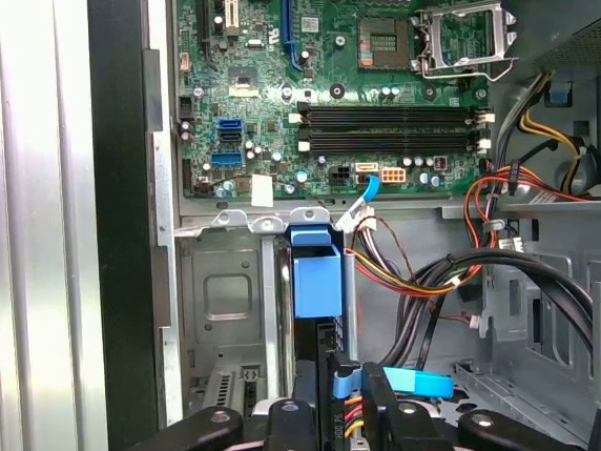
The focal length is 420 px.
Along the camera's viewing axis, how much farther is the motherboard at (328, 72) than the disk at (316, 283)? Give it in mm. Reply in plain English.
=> Estimated 142 mm.
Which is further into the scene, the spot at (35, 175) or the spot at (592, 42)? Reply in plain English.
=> The more distant is the spot at (35, 175).
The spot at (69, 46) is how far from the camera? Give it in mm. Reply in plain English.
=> Looks like 320 mm.
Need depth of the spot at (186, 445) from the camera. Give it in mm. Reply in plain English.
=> Looks like 96 mm.
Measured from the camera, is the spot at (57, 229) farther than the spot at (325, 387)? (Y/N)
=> Y
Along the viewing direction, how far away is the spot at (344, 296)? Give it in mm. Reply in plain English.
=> 193 mm, roughly.
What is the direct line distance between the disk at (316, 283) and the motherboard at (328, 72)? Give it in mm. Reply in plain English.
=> It's about 204 mm.
